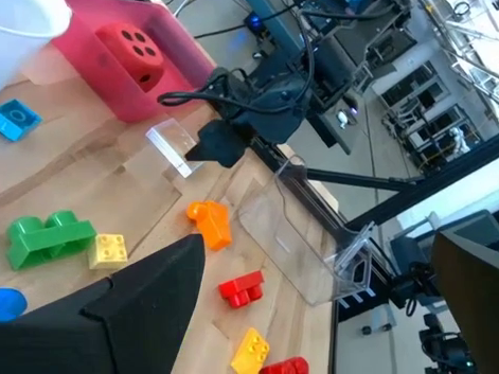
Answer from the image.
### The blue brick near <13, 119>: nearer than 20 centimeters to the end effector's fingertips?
no

